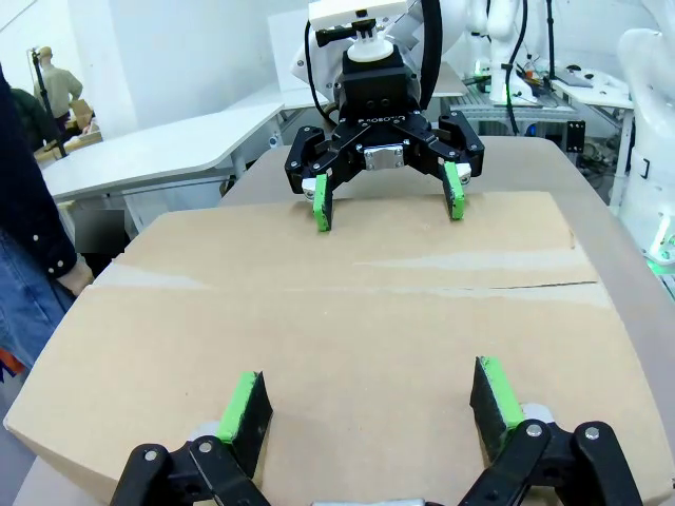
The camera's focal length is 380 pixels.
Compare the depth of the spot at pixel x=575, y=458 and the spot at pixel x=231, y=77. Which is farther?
spot at pixel x=231, y=77

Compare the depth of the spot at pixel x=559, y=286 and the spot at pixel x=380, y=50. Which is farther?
spot at pixel x=380, y=50

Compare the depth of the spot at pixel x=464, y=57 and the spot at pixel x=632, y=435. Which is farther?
spot at pixel x=464, y=57

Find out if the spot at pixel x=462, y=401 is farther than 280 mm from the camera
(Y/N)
N

